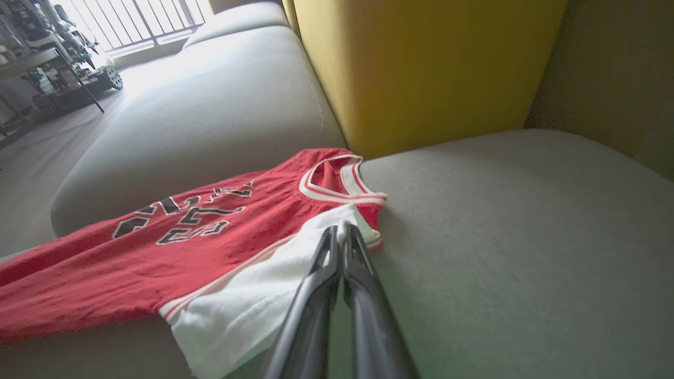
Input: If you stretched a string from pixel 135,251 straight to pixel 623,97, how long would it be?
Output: About 56.5 cm.
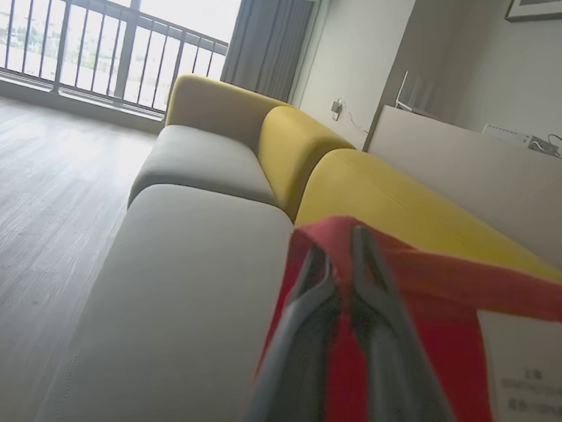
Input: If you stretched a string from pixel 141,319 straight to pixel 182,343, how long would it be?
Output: About 9.5 cm.
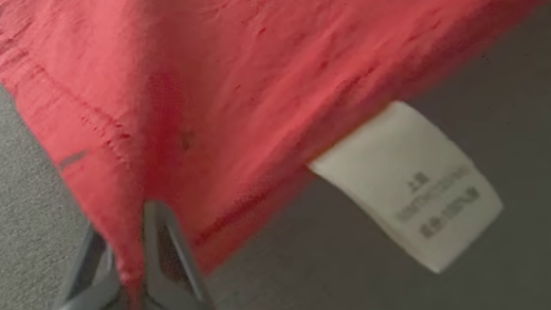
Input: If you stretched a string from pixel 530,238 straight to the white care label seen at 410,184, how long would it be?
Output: About 7.6 cm.
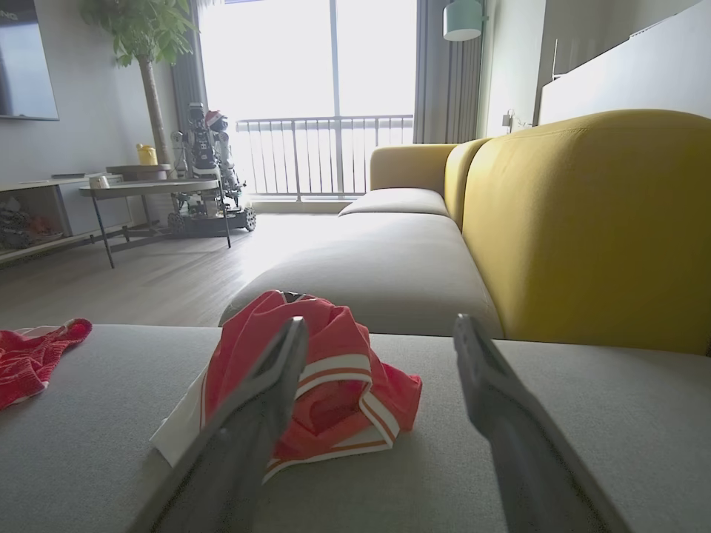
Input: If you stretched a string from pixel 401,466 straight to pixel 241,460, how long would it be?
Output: About 24.8 cm.
